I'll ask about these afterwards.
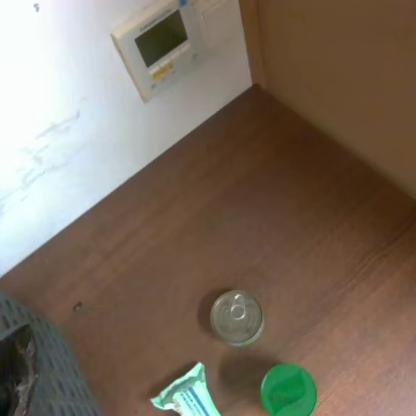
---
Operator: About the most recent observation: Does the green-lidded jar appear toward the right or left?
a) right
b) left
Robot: a)
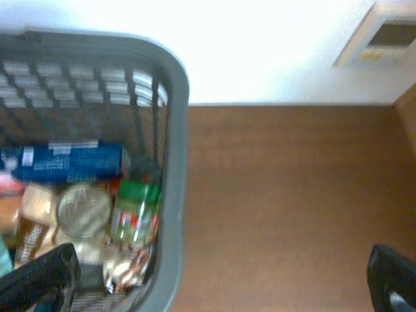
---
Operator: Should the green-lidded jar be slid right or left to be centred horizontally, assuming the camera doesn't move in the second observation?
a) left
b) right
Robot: b)
